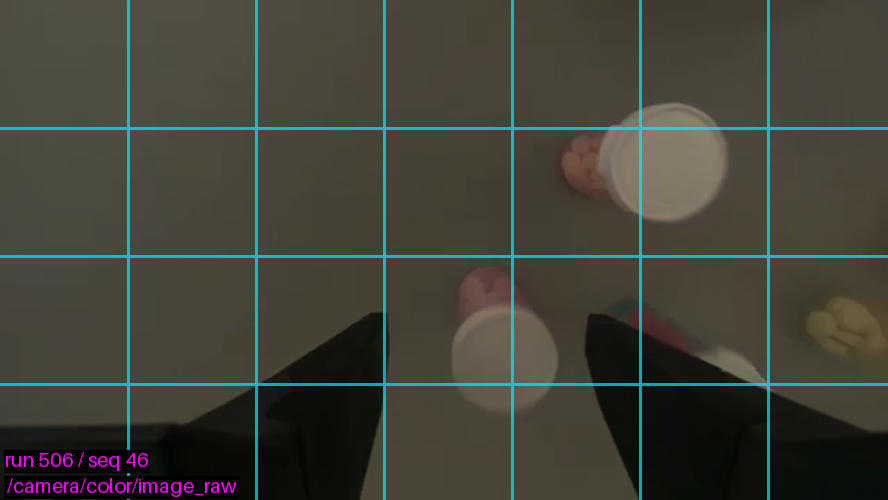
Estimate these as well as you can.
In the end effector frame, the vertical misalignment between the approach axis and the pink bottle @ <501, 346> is 5 mm down.
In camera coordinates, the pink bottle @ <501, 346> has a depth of 113 mm.
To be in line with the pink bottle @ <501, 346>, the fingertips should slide 3 mm right.
